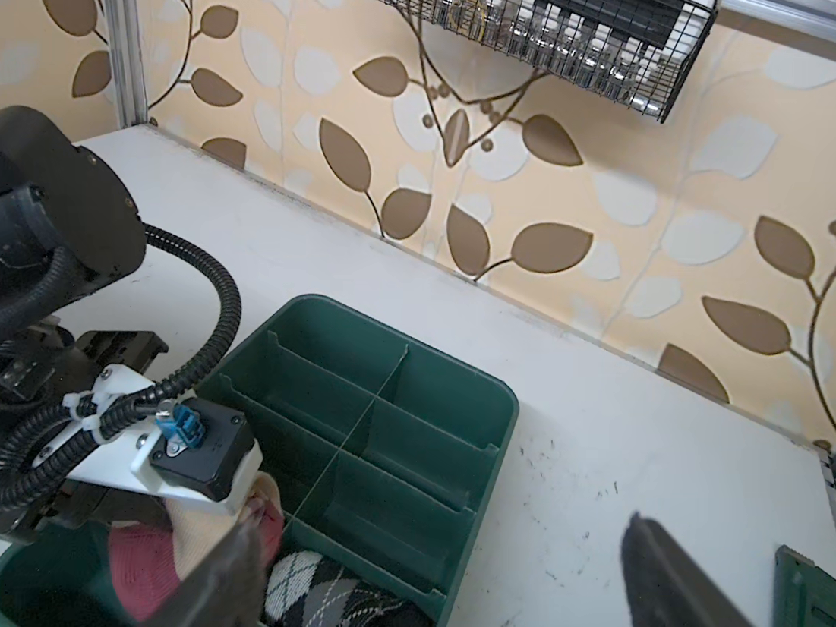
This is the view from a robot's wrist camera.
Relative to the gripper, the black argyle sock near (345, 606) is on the left.
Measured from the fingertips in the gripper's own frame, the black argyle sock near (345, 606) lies 0.059 m left, 0.226 m down and 0.127 m forward.
